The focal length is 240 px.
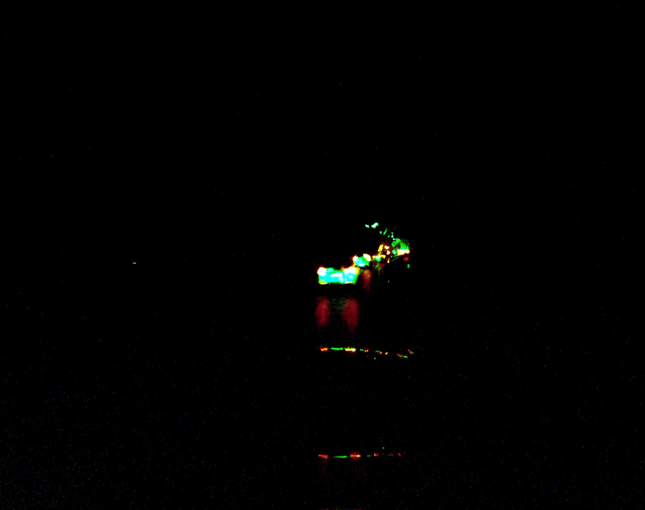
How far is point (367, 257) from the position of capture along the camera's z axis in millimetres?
25165

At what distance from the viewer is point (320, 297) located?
372 inches

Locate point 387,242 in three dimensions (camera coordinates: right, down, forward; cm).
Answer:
(1494, -275, 5954)

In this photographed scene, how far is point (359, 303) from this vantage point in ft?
25.1

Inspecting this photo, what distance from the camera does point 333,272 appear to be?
986 centimetres

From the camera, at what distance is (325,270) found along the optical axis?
9.91 metres

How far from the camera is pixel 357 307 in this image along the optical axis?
7.05 metres

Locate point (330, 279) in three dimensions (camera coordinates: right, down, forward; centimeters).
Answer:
(13, 104, 988)

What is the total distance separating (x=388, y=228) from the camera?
59.3 meters

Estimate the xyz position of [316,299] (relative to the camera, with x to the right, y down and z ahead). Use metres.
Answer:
(-0.38, 1.56, 8.38)

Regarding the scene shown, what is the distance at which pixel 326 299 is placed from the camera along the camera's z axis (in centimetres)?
819

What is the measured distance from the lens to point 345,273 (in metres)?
9.84

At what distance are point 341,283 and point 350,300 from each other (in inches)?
68.8

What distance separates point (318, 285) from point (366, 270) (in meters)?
15.6
